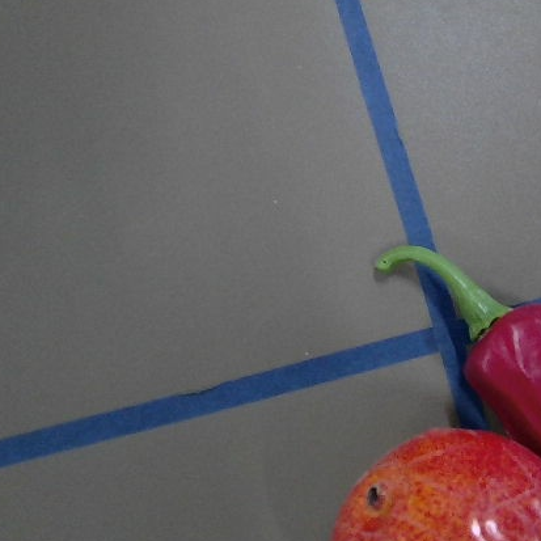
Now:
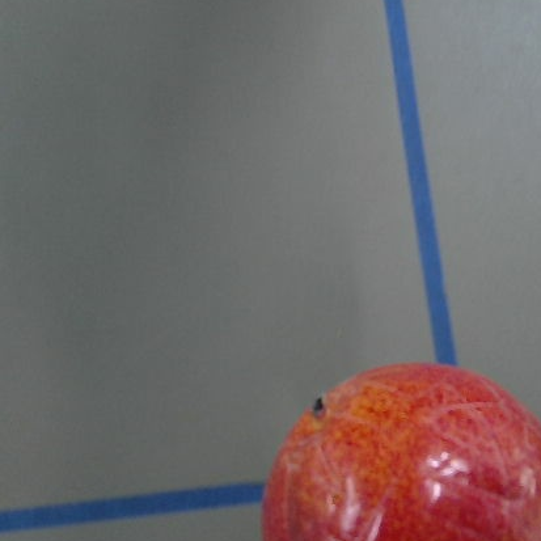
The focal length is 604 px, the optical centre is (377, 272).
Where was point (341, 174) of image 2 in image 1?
[256, 10]
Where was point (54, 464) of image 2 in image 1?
out of view
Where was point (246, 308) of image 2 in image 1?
[157, 183]
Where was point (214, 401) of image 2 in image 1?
[129, 301]
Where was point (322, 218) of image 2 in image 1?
[240, 64]
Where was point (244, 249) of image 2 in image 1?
[145, 113]
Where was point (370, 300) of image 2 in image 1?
[311, 155]
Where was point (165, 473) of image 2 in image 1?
[77, 399]
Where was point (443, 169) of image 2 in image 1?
out of view
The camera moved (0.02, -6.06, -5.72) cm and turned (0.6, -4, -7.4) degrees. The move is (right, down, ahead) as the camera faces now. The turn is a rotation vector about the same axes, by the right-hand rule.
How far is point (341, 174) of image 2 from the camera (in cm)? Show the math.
Same point in image 1: (256, 10)
Lens distortion: small
Without the rotation = (256, 10) rotated by (-0.6, 4, 7.4) degrees = (333, 9)
Shift in y = 9 - 174 = -165 px
Pixels from centre = 9 - 272 = -263 px
Depth = (focal length * move down - pixels from centre * move ahead) / shift = (604 * (-6.06) - (-263) * (-5.72)) / (-165) = (-3660.24 - 1504.36) / (-165) = -5164.6 / (-165) = 31.3 cm
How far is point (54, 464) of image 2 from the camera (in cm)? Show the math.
Same point in image 1: out of view, so can't triangulate
Depth by eye ≈ 29.3 cm
